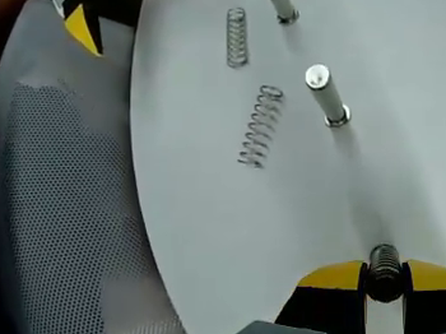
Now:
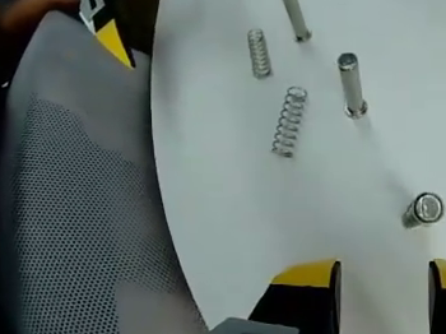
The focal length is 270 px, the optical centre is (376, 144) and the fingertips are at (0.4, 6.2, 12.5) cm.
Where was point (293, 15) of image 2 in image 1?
out of view
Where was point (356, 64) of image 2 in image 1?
[329, 79]
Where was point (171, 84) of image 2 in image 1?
[150, 62]
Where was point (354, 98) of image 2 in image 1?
[334, 108]
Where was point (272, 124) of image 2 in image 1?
[242, 127]
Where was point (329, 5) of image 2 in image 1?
out of view
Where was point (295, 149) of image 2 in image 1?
[265, 158]
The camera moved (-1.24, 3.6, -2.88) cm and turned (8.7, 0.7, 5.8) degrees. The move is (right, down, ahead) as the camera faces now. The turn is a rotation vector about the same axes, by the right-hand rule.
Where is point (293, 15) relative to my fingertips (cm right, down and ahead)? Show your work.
Same point in image 1: out of view, so can't triangulate
Estimated depth ≈ 19.8 cm
Right of the camera ≈ -6.8 cm
Down from the camera ≈ -10.7 cm
Offset = (right, down, depth) - fingertips = (-6.8, -10.7, 19.8) - (0.4, 6.2, 12.5) = (-7.2, -16.9, 7.3) cm
Is that point where the fingertips would close? no
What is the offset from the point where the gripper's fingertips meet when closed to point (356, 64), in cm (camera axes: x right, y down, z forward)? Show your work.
Same point in image 1: (329, 79)
Lens distortion: small
Without the rotation = (329, 79) rotated by (-8.7, -0.7, -5.8) degrees = (323, 126)
Disparity in y = 126 - 64 = 62 px
Pixels from centre = 126 - 144 = -18 px
Depth = (focal length · move down - pixels from centre · move ahead) / disparity = (270 · 3.6 - (-18) · (-2.88)) / 62 = (972 - 51.84) / 62 = 920.16 / 62 = 14.8 cm
Right of the camera ≈ -1.1 cm
Down from the camera ≈ -4.6 cm
Offset = (right, down, depth) - fingertips = (-1.1, -4.6, 14.8) - (0.4, 6.2, 12.5) = (-1.5, -10.8, 2.3) cm
Is that point where the fingertips would close? no
